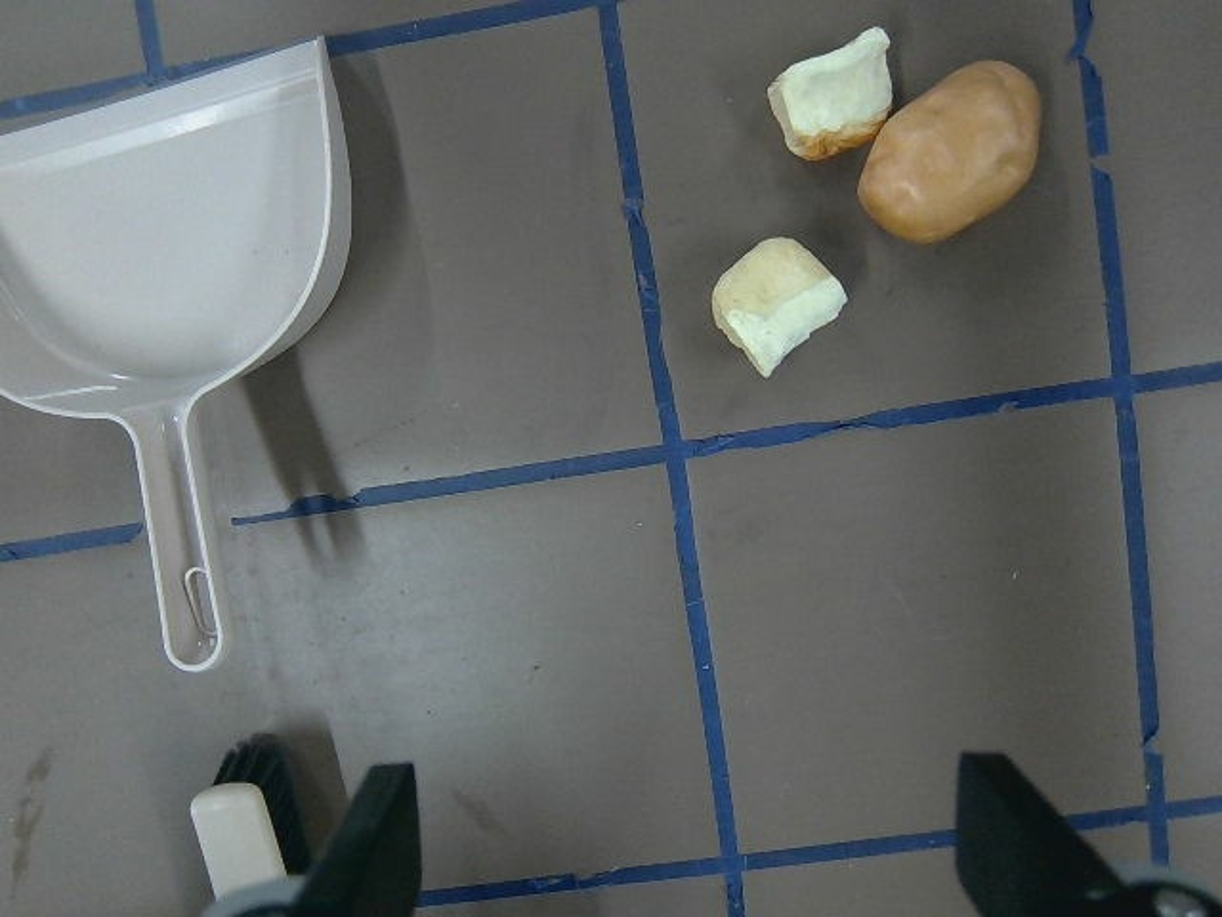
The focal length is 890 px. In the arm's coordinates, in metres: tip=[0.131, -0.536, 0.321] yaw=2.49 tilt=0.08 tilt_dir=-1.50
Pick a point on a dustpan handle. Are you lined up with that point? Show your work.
Dustpan handle: at (176, 514)
Going straight down, the gripper lands at: (670, 532)
Offset right in the picture ≈ -0.235 m
Offset up in the picture ≈ 0.022 m
Picture right, in the arm's axes = (cos(yaw), sin(yaw)) = (cos(2.49), sin(2.49)) = (-0.795, 0.606)
Picture up, in the arm's axes = (-sin(yaw), cos(yaw)) = (-0.606, -0.795)
Move = offset right · picture right + offset up · picture up = -0.235 · (-0.795, 0.606) + 0.022 · (-0.606, -0.795) = (0.173, -0.160) m
Goal = tip + move = (0.131, -0.536) + (0.173, -0.160) = (0.304, -0.696) m
Length of the move = √(0.173² + (-0.160)²) = 0.236 m
Lined up (within 0.02 m)? 0.236 ≥ 0.02, so no
